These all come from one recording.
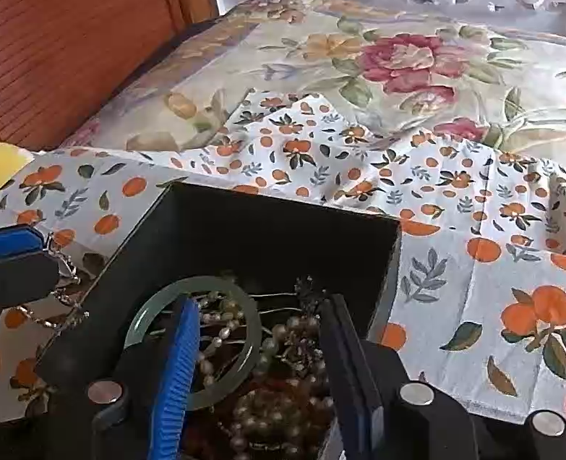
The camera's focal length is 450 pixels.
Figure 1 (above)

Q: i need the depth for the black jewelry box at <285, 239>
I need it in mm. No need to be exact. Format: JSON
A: {"answer_mm": 225}
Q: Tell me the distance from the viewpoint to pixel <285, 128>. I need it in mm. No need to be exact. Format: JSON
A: {"answer_mm": 789}
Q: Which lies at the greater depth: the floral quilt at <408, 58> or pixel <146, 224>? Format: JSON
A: {"answer": "floral quilt at <408, 58>"}
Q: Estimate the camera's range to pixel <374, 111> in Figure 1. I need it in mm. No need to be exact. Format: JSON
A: {"answer_mm": 843}
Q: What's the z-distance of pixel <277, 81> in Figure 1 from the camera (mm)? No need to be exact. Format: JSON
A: {"answer_mm": 955}
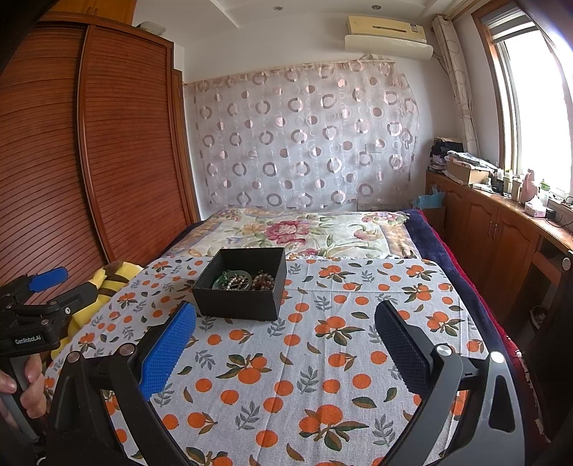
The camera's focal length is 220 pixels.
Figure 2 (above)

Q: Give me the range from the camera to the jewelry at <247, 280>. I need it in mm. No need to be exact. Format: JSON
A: {"answer_mm": 364}
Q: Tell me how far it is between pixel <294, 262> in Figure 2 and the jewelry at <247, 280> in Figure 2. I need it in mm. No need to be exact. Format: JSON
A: {"answer_mm": 123}
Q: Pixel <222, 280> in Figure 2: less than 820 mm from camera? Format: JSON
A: {"answer": true}
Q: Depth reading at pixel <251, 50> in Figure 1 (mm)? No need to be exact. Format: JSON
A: {"answer_mm": 1039}
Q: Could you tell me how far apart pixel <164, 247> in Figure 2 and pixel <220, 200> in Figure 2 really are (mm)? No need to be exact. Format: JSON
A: {"answer_mm": 1268}
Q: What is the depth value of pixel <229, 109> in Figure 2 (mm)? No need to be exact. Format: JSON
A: {"answer_mm": 1911}
